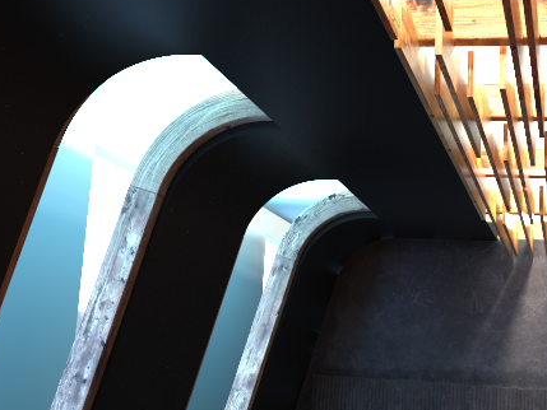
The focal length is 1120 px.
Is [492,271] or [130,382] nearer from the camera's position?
[130,382]

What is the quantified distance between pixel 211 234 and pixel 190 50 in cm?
257

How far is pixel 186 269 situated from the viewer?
6895 mm

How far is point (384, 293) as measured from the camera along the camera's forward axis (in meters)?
10.8

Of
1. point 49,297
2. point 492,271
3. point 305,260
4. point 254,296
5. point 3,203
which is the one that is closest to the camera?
point 3,203

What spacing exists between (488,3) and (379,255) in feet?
21.3

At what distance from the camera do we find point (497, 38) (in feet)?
14.6

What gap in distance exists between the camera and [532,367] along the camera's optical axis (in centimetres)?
1034

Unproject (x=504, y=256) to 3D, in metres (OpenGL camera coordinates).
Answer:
(2.16, -0.47, -10.55)

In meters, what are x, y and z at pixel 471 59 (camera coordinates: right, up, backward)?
(0.84, 0.62, -4.73)

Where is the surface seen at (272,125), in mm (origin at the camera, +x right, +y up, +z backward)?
(-7, 445, -6199)

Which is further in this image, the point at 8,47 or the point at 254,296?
the point at 254,296

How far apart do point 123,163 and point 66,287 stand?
145 cm

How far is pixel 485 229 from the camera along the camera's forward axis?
9733mm

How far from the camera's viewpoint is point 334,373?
10.8m

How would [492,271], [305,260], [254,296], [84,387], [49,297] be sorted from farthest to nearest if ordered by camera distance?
[254,296]
[492,271]
[305,260]
[49,297]
[84,387]

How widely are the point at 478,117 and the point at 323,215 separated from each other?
171 inches

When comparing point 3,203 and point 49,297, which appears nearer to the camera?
point 3,203

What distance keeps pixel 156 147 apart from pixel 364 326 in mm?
5016

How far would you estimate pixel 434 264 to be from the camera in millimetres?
10706

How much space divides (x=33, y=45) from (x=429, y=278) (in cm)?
699

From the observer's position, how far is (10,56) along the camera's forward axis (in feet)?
13.8

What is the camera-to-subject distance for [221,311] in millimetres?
11369
